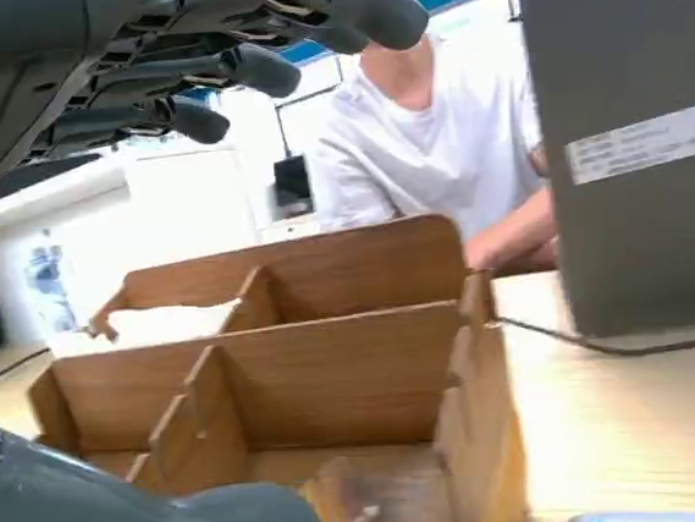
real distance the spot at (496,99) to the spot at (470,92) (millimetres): 40
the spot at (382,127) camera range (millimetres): 838
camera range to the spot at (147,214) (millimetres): 583
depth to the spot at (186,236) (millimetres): 637
